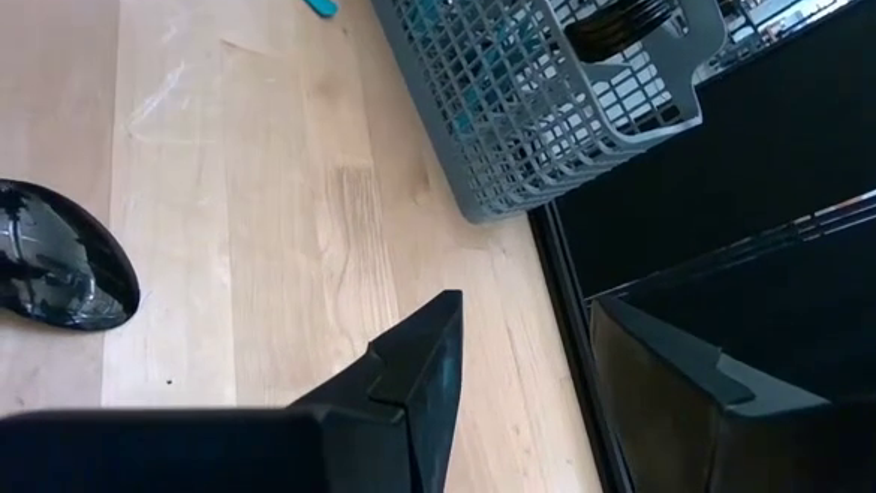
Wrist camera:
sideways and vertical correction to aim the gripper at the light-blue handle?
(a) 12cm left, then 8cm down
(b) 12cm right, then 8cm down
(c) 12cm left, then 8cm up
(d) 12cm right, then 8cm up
c
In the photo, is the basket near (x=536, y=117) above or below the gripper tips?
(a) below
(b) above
b
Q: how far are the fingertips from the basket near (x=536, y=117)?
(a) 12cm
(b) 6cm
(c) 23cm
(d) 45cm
c
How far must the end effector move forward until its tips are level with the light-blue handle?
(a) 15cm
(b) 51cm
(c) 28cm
c
